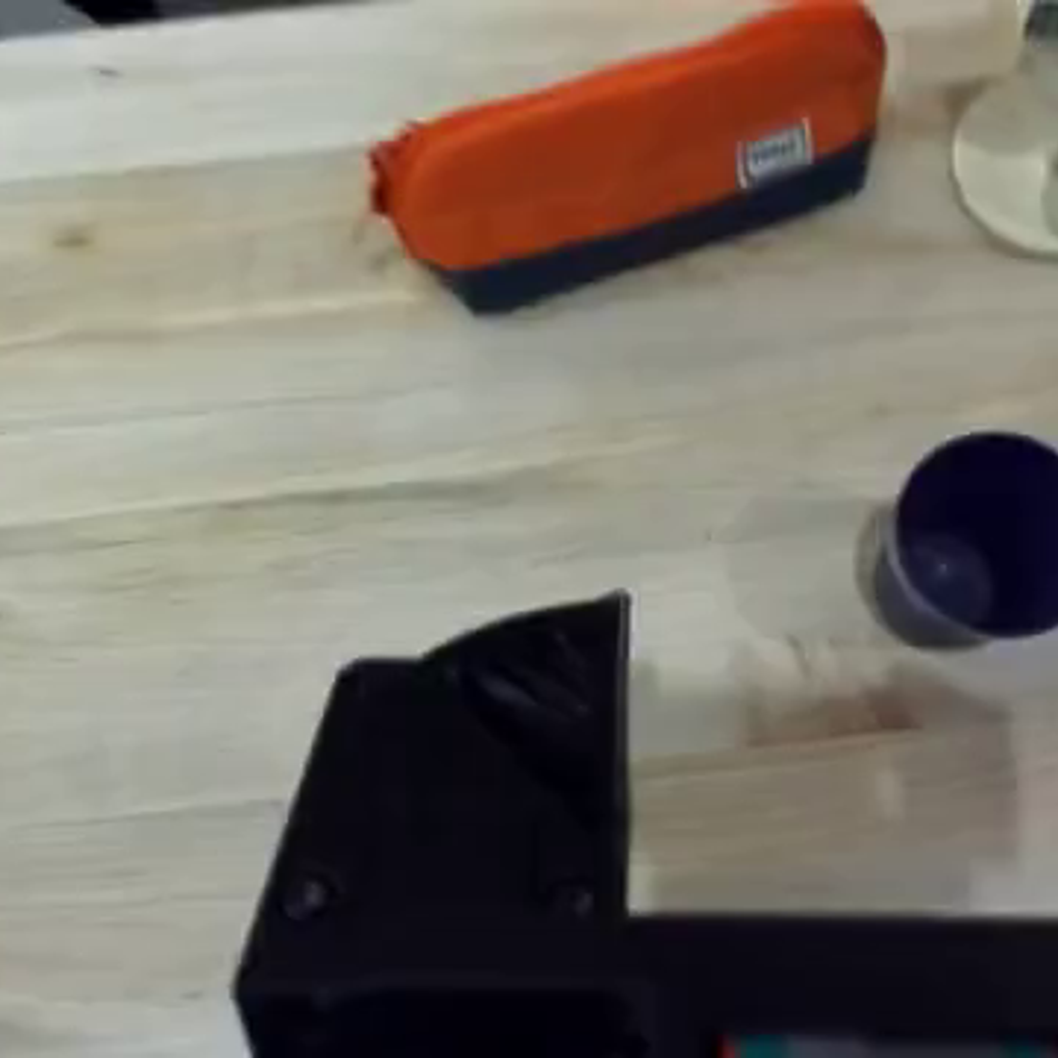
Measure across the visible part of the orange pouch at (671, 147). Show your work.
Physical size: about 23.1 cm
Endpoints: (400, 236), (881, 80)
Size in the image = sqrt((881 - 400)^2 + (236 - 80)^2) = 506 px
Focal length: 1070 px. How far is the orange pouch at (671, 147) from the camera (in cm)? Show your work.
Depth = focal length * physical size / size in the image = 1070 * 23.1 / 506 = 48.8 cm
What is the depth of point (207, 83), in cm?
56.9
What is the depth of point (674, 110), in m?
0.452
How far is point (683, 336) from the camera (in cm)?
51.8
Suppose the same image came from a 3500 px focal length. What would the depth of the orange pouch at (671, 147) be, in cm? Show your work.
Depth = focal length * physical size / size in the image = 3500 * 23.1 / 506 = 159.8 cm
